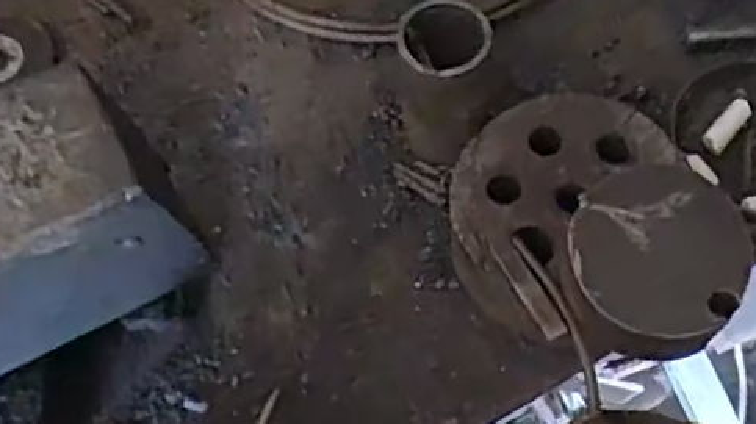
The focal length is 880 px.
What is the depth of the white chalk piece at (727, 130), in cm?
44.9
